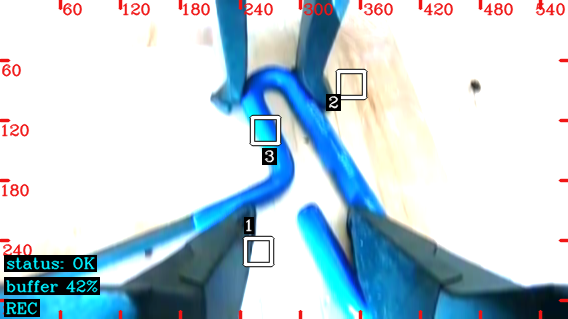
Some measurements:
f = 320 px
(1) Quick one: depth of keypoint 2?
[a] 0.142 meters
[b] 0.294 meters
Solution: a
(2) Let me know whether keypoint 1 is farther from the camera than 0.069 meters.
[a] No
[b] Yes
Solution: b
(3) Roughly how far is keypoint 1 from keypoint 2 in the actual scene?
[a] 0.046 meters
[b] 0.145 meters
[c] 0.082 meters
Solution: c
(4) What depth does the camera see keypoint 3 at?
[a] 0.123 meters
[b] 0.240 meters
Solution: a
